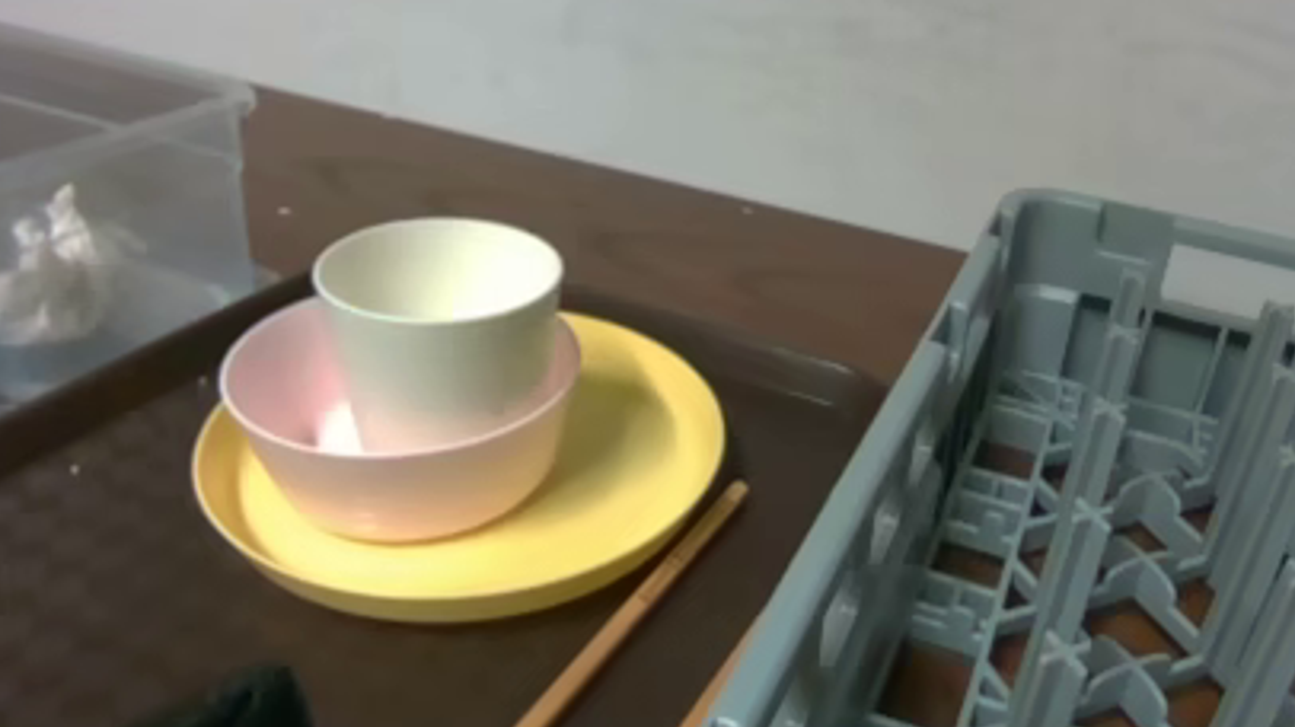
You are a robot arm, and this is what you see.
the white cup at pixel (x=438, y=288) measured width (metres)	0.07
